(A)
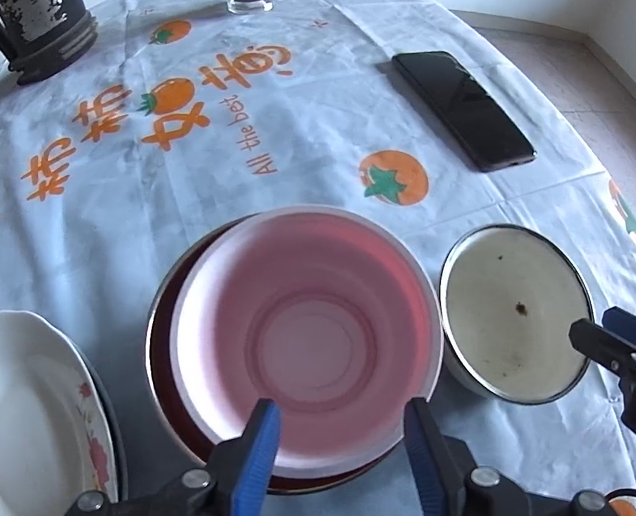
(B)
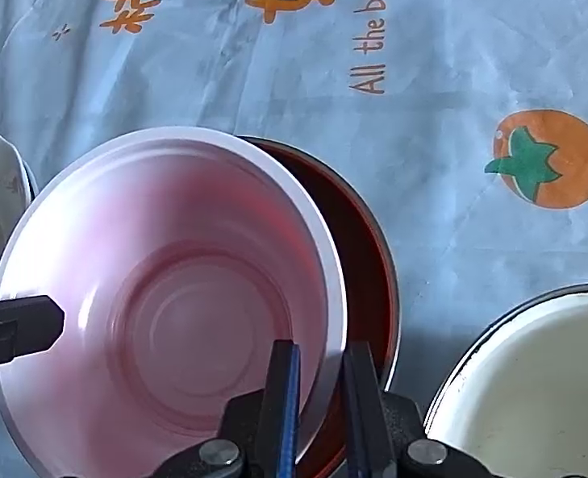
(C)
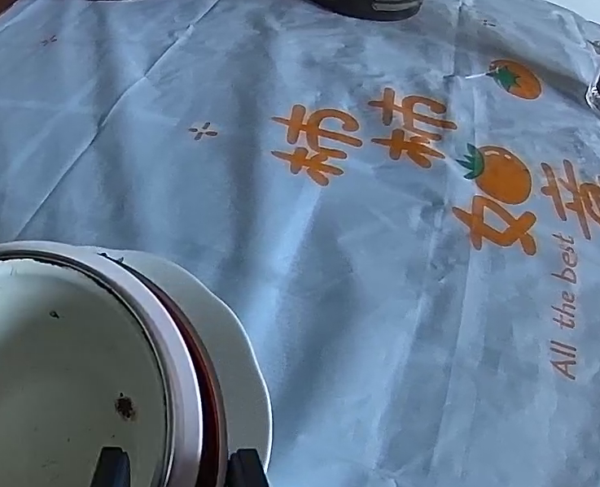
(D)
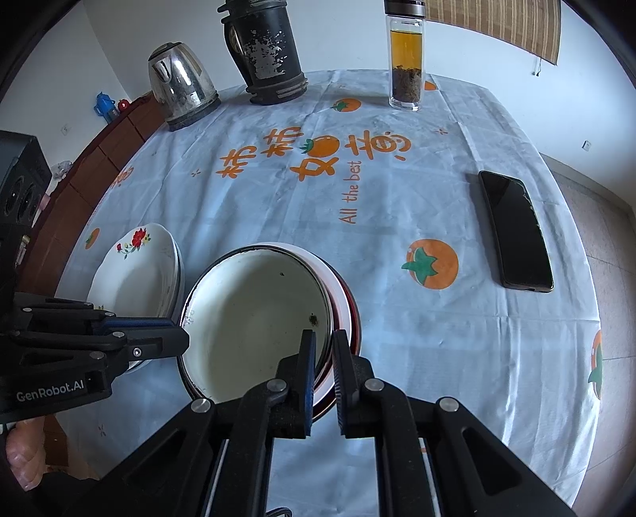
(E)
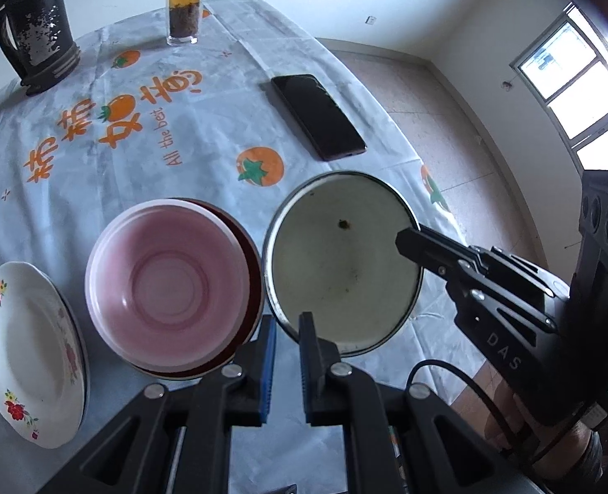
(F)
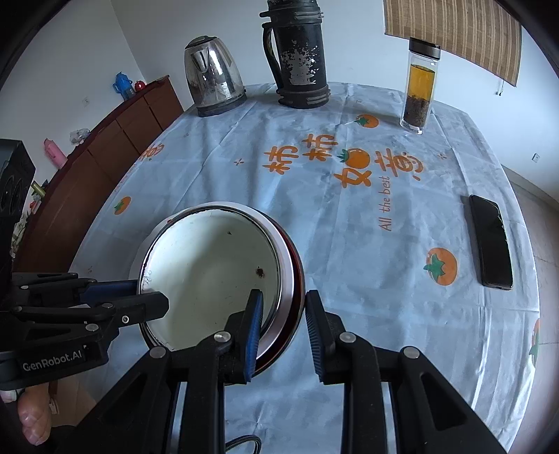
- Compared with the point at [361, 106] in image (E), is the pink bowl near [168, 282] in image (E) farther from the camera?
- No
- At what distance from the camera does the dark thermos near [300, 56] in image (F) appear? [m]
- 0.336 meters
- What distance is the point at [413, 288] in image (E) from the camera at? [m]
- 0.164 meters
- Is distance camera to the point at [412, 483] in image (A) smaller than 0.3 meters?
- Yes
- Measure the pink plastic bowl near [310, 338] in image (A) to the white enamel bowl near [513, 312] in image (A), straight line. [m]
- 0.147 meters
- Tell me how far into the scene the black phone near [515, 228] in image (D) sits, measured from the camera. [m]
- 0.206 meters
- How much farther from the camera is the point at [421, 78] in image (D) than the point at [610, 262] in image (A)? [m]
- 0.041 meters
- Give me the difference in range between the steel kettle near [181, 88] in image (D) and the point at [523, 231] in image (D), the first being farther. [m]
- 0.193 meters
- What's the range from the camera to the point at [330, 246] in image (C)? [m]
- 0.286 meters
